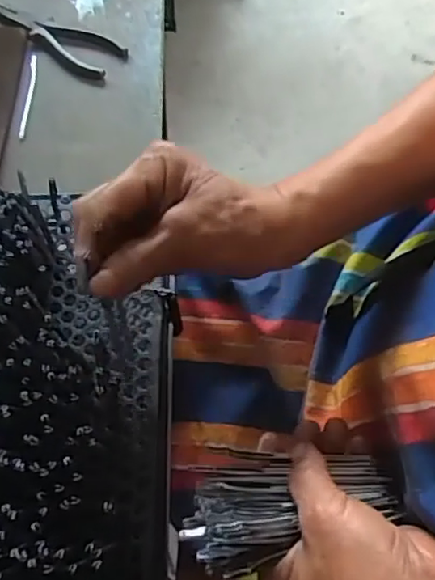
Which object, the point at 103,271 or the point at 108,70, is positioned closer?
the point at 103,271

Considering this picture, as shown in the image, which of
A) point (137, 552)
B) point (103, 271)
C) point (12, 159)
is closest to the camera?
point (103, 271)

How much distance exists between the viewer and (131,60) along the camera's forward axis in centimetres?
60.4

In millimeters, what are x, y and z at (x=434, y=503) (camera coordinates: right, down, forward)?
(104, 101, 286)

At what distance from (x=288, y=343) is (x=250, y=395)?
0.066 metres

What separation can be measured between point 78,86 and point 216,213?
0.358m

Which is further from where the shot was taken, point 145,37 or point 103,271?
point 145,37

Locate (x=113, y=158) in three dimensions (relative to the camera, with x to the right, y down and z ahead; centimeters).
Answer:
(-9.9, -12.6, 55.8)

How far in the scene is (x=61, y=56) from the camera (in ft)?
1.952

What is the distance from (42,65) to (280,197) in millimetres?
384

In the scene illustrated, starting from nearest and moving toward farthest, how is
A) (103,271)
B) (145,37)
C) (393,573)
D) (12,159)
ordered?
(393,573), (103,271), (12,159), (145,37)

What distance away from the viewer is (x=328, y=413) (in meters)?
0.423

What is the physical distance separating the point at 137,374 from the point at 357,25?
124.5cm

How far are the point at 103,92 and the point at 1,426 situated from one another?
374mm

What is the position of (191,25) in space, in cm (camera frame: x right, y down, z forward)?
(-6.2, -62.4, 134.2)

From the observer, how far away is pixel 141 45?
2.012 ft

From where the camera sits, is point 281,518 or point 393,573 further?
point 281,518

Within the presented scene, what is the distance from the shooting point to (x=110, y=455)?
357 mm

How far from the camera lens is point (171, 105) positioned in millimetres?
1219

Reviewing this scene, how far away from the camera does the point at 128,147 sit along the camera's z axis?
0.561 meters

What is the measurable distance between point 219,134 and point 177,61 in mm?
220

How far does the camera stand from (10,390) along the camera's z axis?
33.6 centimetres

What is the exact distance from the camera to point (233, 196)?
0.304m
